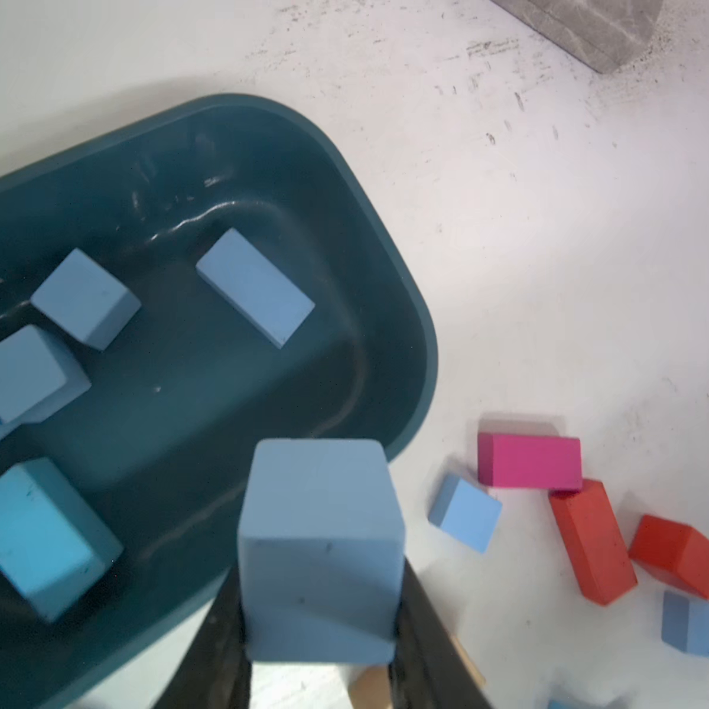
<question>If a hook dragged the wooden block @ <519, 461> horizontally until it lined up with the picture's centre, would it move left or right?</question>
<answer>left</answer>
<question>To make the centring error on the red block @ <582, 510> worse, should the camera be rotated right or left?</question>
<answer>left</answer>
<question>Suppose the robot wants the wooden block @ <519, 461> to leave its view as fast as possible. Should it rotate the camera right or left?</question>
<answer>left</answer>
